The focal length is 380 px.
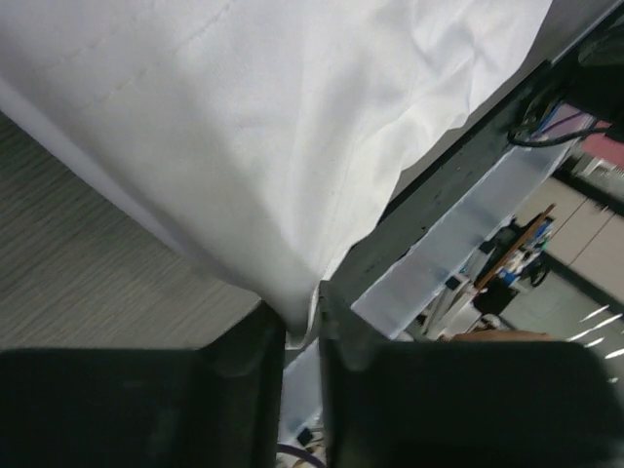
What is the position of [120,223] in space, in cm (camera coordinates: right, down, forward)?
(-6.7, -0.4, 13.3)

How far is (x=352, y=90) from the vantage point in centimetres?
14.8

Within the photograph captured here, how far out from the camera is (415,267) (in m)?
0.504

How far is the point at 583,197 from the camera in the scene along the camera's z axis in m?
3.754

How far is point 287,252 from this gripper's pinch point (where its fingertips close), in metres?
0.026

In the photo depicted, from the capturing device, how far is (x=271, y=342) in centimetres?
8.4

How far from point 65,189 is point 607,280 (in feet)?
14.767

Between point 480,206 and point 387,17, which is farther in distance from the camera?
point 480,206

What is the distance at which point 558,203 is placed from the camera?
3858 millimetres

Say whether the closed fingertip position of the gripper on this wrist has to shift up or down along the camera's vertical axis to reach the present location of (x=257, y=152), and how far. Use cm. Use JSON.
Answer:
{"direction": "up", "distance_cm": 4.6}

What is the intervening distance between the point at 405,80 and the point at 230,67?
76 mm

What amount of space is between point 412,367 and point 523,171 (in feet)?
2.235

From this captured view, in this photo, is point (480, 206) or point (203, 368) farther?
point (480, 206)

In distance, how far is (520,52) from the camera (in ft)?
0.696

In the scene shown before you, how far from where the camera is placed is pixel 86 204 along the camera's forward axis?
11.9 centimetres

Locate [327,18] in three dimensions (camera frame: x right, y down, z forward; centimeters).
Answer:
(0.5, -7.5, 13.0)

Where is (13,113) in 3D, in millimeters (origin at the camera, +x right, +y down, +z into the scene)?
(-70, -29, 88)

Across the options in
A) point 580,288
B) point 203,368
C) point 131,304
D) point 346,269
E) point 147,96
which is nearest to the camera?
point 203,368

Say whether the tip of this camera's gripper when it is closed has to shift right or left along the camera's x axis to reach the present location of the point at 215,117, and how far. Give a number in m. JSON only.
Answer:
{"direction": "left", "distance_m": 0.026}

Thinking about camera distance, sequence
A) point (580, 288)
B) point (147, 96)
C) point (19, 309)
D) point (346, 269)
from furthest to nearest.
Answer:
point (580, 288) > point (346, 269) > point (19, 309) > point (147, 96)

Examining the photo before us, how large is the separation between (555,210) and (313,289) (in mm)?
4482

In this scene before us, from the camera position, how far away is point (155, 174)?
0.355 ft

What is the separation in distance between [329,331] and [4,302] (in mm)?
106

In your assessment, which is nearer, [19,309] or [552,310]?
[19,309]

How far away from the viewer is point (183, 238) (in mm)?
116

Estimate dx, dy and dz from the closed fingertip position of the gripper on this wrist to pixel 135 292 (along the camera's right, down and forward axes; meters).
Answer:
(-0.071, 0.005, 0.011)
